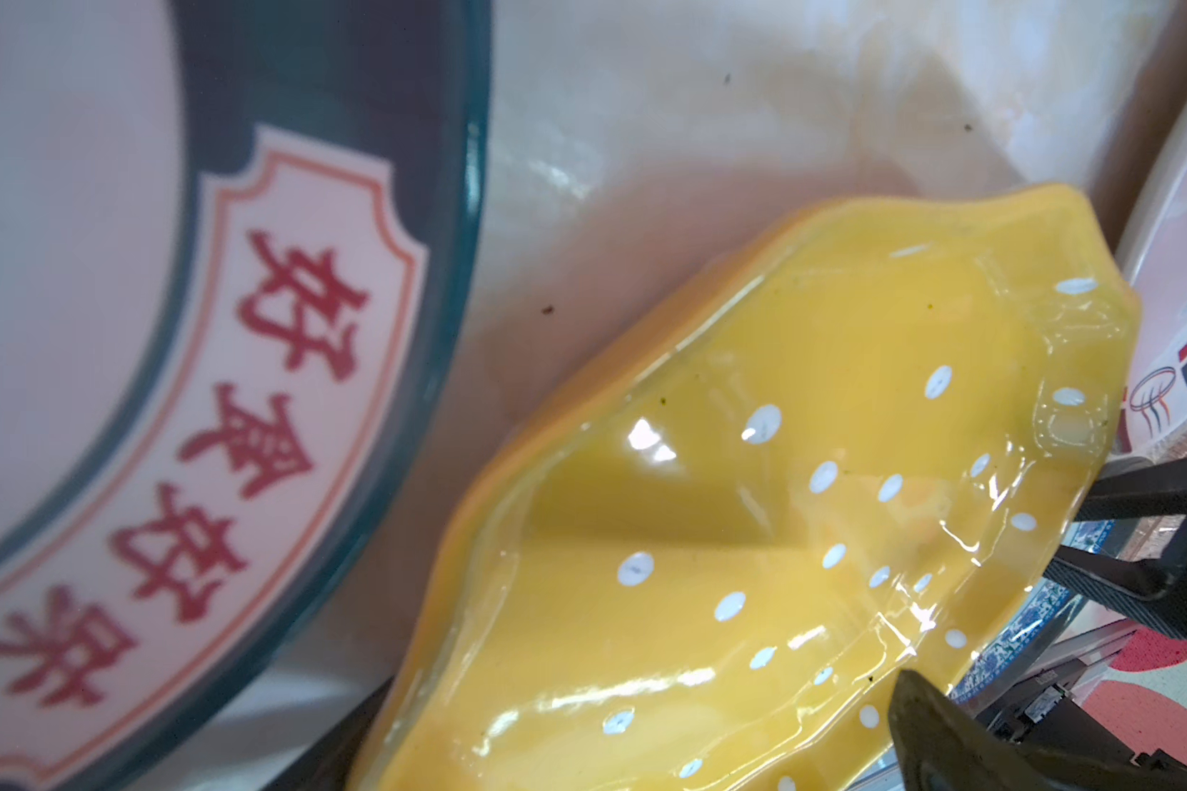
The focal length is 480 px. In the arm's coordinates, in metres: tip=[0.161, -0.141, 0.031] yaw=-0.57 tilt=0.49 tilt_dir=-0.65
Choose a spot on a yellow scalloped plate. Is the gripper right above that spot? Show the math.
Yellow scalloped plate: at (760, 534)
Where the gripper would land: (619, 634)
Offset right in the picture ≈ 0.036 m
Offset up in the picture ≈ 0.012 m
Picture right, in the arm's axes = (cos(yaw), sin(yaw)) = (cos(-0.57), sin(-0.57)) = (0.842, -0.540)
Picture up, in the arm's axes = (-sin(yaw), cos(yaw)) = (0.540, 0.842)
Move = offset right × picture right + offset up × picture up = 0.036 × (0.842, -0.540) + 0.012 × (0.540, 0.842) = (0.037, -0.009) m
New position = tip + move = (0.161, -0.141) + (0.037, -0.009) = (0.198, -0.150) m
Length of the move = √(0.037² + (-0.009)²) = 0.038 m
Lined up (within 0.02 m)? 0.038 ≥ 0.02, so no
